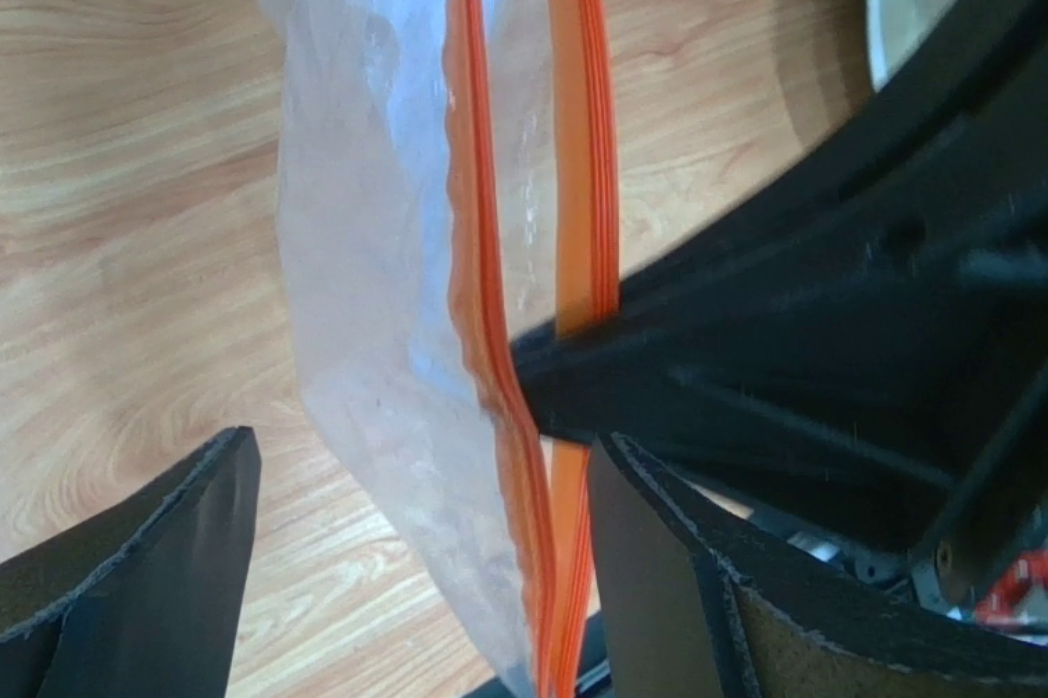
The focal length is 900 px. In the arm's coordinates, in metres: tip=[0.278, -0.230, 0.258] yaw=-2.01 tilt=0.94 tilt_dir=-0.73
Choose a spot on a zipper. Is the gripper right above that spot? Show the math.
Zipper: at (469, 222)
Going straight down, the gripper lands at: (207, 384)
Error right in the image ≈ 0.013 m
Error up in the image ≈ 0.039 m
Image right, in the arm's axes = (cos(yaw), sin(yaw)) = (cos(-2.01), sin(-2.01)) = (-0.425, -0.905)
Image up, in the arm's axes = (-sin(yaw), cos(yaw)) = (0.905, -0.425)
Move = error right × image right + error up × image up = 0.013 × (-0.425, -0.905) + 0.039 × (0.905, -0.425) = (0.030, -0.028) m
Goal = tip + move = (0.278, -0.230) + (0.030, -0.028) = (0.308, -0.258) m
Distance to move = √(0.030² + (-0.028)²) = 0.041 m
Lined up (within 0.02 m)? 0.041 ≥ 0.02, so no
